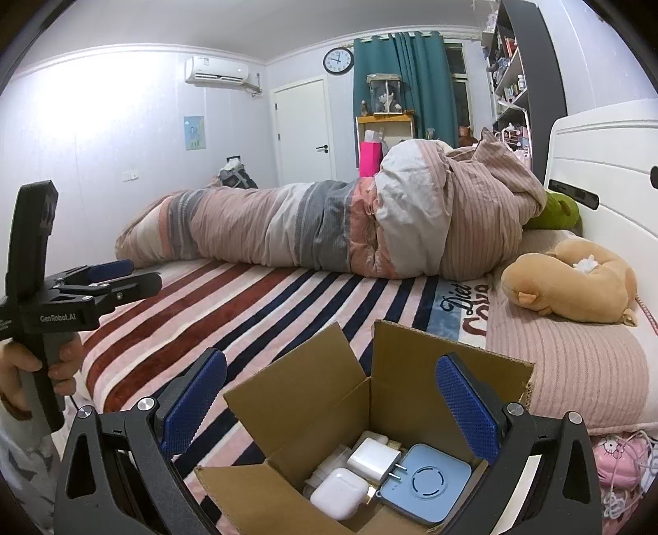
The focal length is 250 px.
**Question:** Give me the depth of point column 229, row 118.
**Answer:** 2.55 meters

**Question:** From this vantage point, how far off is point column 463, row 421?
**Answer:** 0.08 meters

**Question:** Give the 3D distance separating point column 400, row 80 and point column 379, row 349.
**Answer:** 2.99 meters

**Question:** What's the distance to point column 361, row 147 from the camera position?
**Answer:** 2.49 meters

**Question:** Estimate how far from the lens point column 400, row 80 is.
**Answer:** 2.05 meters

